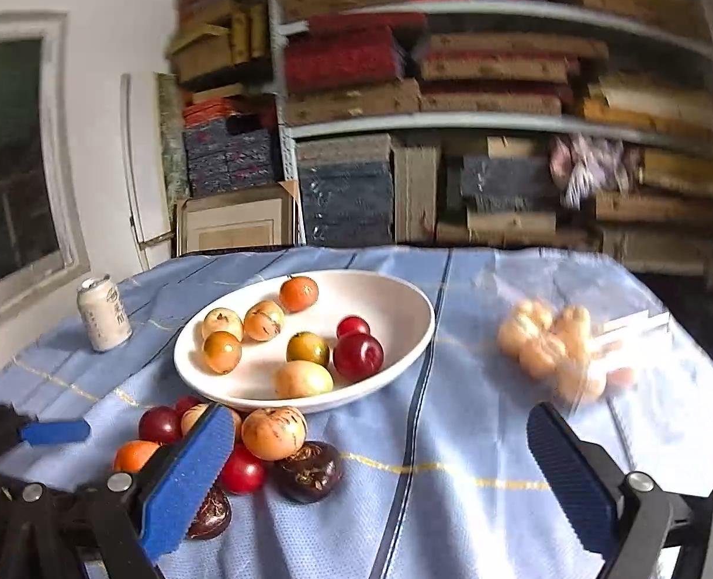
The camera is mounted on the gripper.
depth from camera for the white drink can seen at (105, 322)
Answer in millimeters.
382 mm from the camera.

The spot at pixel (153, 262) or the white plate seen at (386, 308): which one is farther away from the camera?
Looks like the spot at pixel (153, 262).

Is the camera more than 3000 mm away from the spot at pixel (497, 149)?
nope

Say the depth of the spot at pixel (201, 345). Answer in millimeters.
Roughly 351 mm from the viewpoint.

